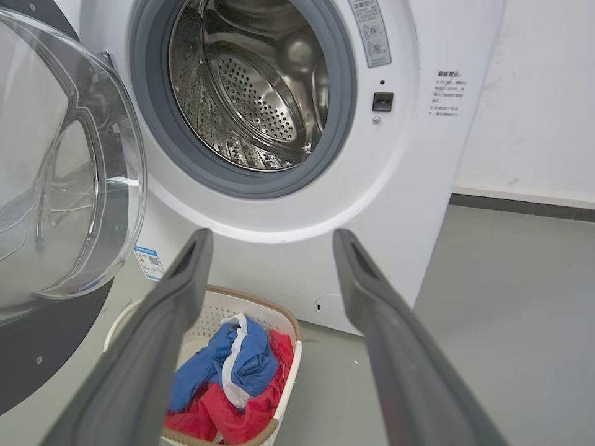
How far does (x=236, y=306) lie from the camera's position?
57.2cm

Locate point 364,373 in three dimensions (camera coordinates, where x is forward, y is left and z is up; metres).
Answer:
(0.597, -0.126, -0.287)

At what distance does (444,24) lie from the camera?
0.299 m

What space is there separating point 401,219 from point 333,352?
338 mm

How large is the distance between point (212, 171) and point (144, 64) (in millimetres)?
191

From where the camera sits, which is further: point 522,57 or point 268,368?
point 522,57

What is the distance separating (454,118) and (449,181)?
78 millimetres

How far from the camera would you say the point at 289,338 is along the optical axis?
20.90 inches

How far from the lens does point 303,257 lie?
0.538m

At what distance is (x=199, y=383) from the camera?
1.583 feet

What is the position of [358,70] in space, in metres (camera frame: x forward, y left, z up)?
(0.361, -0.070, 0.177)

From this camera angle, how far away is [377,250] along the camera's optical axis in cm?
48.2

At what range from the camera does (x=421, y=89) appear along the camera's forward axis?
337 mm

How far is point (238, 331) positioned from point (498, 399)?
1.556ft

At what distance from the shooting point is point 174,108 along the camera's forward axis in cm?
51.5

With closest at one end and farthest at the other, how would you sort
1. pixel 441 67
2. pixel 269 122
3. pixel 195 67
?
1. pixel 441 67
2. pixel 195 67
3. pixel 269 122

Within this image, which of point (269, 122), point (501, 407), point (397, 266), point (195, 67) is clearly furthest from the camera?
point (269, 122)

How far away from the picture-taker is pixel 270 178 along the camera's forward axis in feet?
1.631

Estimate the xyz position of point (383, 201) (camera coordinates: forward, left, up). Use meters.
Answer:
(0.430, -0.116, 0.029)

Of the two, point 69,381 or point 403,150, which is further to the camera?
point 69,381

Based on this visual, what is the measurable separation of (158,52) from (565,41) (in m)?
0.896

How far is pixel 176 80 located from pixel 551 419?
2.831ft

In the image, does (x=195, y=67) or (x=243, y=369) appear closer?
(x=243, y=369)
